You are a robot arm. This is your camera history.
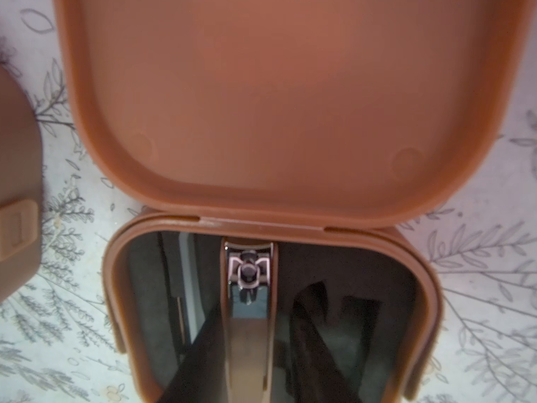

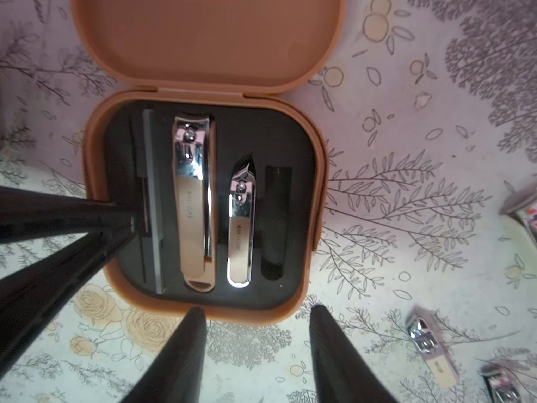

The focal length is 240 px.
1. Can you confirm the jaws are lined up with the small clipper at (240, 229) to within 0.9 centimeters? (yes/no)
No.
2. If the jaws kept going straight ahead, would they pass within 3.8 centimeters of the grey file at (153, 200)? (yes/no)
No.
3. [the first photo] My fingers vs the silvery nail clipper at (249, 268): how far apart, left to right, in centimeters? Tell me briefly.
Best guess: 0.3 centimeters to the left.
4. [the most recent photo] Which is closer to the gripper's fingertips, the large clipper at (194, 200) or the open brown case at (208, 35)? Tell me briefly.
The nearer one: the large clipper.
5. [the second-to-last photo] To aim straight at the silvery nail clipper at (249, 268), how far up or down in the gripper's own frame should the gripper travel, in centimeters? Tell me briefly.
Estimate: 3.1 centimeters up.
